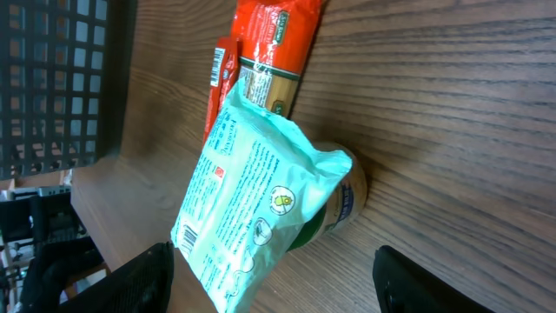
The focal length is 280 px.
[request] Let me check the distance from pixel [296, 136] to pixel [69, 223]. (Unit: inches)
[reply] 169.0 in
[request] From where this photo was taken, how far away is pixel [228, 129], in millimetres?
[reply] 142 mm
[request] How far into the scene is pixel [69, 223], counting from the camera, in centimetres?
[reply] 346.1 cm
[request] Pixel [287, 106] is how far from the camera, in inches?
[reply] 9.3 in
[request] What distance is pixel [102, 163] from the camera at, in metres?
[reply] 0.598 m
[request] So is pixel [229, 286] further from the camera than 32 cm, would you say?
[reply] no
